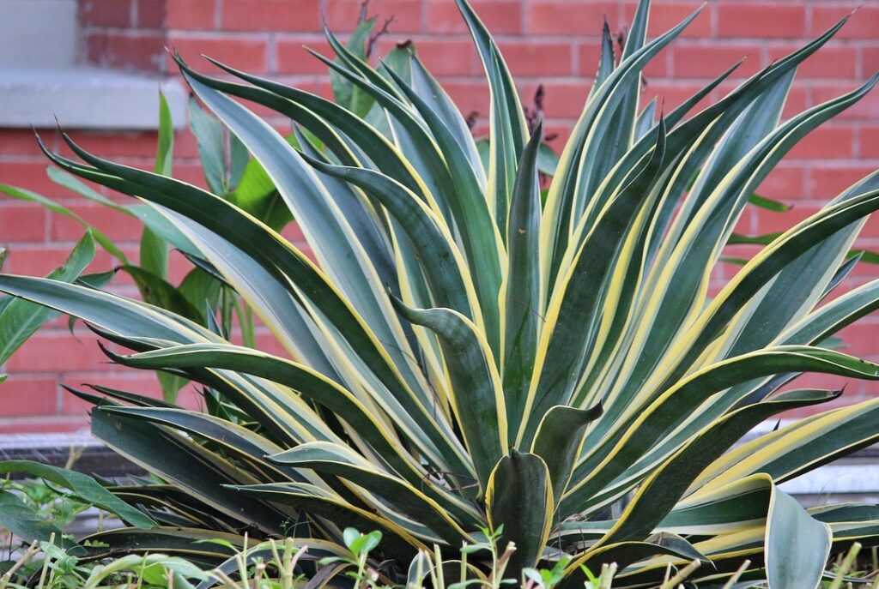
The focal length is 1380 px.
Quick one: point <572, 21> or point <609, 332>, which is farther out from the camera?
Point <572, 21>
Measure the straight-line distance from point <366, 303> to the brick at <110, 381>.
4.3 feet
depth from camera for the brick at <110, 381>
8.6 feet
Check whether the distance from the camera to point <366, 303> exceeds 9.7 feet.
No
How far off is point <545, 43> from whoever took this picture?
9.0 feet
